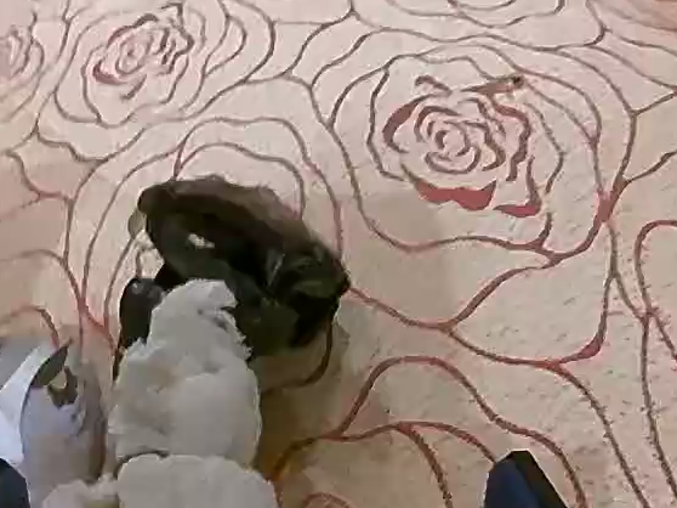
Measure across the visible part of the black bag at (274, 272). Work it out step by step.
Actual size ~ 5.2 cm
Endpoints: (160, 262), (347, 279)
Size in pixels = sqrt((347 - 160)**2 + (279 - 262)**2) = 188 px
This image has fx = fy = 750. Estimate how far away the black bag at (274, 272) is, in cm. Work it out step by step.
Distance = focal length * actual size / size in pixels = 750 * 5.2 / 188 = 20.7 cm
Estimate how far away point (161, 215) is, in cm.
21.0
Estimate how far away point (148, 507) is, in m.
0.152
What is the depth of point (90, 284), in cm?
25.9
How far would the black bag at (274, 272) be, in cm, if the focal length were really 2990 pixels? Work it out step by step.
Distance = focal length * actual size / size in pixels = 2990 * 5.2 / 188 = 82.7 cm
